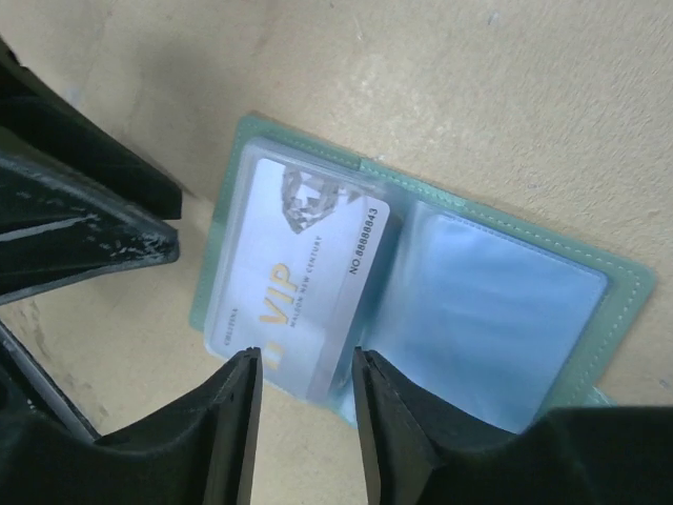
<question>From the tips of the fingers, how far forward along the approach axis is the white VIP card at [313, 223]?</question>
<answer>The white VIP card at [313, 223] is 0.049 meters ahead.</answer>
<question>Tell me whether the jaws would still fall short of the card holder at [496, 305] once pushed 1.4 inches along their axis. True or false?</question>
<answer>false</answer>
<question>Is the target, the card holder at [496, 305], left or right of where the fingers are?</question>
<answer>The answer is right.</answer>
